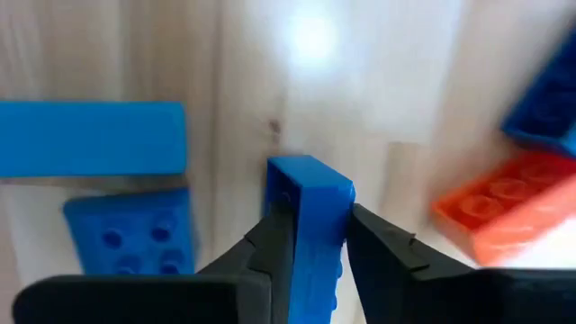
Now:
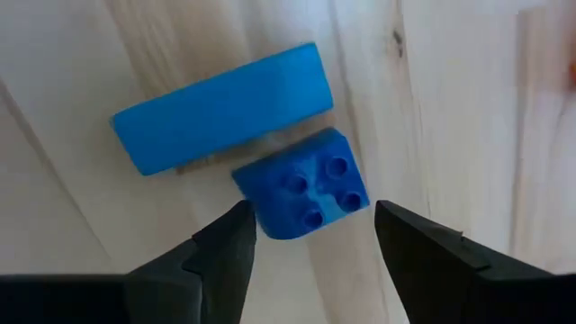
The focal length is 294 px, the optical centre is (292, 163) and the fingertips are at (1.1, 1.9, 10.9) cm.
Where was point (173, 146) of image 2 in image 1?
out of view
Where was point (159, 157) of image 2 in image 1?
out of view
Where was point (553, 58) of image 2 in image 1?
[416, 192]
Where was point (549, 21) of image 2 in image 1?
[418, 159]
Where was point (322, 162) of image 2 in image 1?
[154, 222]
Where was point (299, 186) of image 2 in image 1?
[117, 240]
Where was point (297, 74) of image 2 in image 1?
[154, 130]
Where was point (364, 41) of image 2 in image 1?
[240, 118]
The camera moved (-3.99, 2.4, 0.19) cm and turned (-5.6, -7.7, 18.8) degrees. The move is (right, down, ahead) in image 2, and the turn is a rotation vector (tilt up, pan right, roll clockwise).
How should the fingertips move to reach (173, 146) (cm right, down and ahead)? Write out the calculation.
Same point in image 1: out of view, so can't triangulate
Depth ~ 10.3 cm
Right of the camera = (x - centre x) * depth / focal length = (173 - 292) * 10.3 / 294 = -4.2 cm
Down from the camera = (y - centre y) * depth / focal length = (146 - 163) * 10.3 / 294 = -0.6 cm
Offset = (right, down, depth) - fingertips = (-4.2, -0.6, 10.3) - (1.1, 1.9, 10.9) = (-5.3, -2.5, -0.6) cm
Between the fingers? no
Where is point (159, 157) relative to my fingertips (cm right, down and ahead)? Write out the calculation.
Same point in image 1: out of view, so can't triangulate
Depth ~ 10.3 cm
Right of the camera = (x - centre x) * depth / focal length = (159 - 292) * 10.3 / 294 = -4.7 cm
Down from the camera = (y - centre y) * depth / focal length = (157 - 163) * 10.3 / 294 = -0.2 cm
Offset = (right, down, depth) - fingertips = (-4.7, -0.2, 10.3) - (1.1, 1.9, 10.9) = (-5.8, -2.1, -0.6) cm
Between the fingers? no
